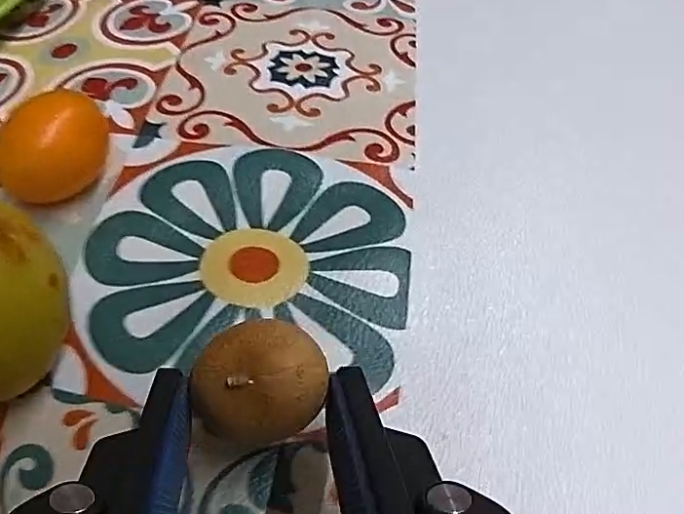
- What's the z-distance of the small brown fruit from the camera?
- The z-distance from the camera to the small brown fruit is 4.2 in.
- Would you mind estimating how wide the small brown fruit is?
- The real-world width of the small brown fruit is close to 1.1 in.
